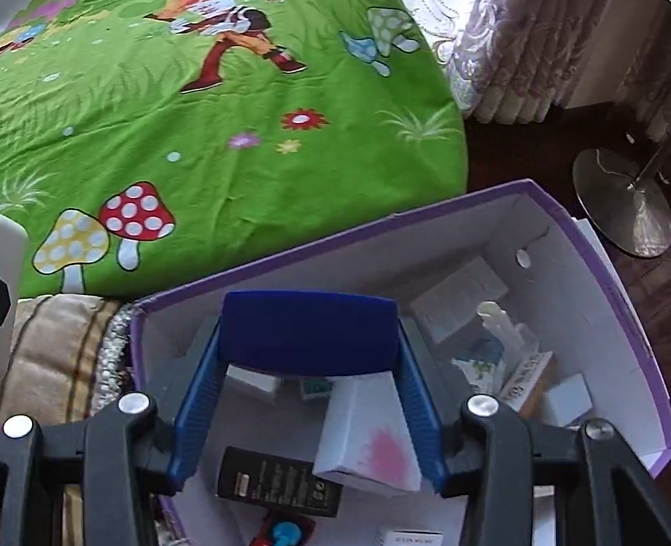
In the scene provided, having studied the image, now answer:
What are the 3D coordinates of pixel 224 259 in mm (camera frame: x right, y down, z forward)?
(-71, -8, 258)

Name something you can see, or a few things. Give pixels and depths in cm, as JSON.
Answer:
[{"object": "dark blue box", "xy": [309, 331], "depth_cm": 10.9}, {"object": "green cartoon sheet", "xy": [144, 117], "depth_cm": 30.8}, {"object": "open purple storage box", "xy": [632, 331], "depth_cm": 23.5}, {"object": "black box", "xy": [281, 482], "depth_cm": 25.3}]

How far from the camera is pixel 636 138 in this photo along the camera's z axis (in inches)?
47.62

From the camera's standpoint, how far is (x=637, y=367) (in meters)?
0.232

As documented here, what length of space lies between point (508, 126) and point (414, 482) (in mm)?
1215

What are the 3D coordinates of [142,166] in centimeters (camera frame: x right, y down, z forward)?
(-14.9, -7.9, 28.5)

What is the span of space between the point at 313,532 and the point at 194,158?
30.0 centimetres

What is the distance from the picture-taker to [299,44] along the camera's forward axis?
1.221 ft

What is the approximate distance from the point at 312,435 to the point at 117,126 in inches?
11.96

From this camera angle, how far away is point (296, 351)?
0.354ft

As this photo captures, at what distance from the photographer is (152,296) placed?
0.228m

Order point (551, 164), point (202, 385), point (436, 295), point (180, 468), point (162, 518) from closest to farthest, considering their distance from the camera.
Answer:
point (180, 468)
point (202, 385)
point (162, 518)
point (436, 295)
point (551, 164)

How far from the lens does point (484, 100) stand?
1001 mm

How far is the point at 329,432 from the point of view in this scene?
25.5 centimetres

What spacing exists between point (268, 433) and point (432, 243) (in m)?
0.193

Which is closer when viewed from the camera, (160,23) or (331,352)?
(331,352)

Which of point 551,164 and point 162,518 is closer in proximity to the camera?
point 162,518

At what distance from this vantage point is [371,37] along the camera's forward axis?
1.139ft
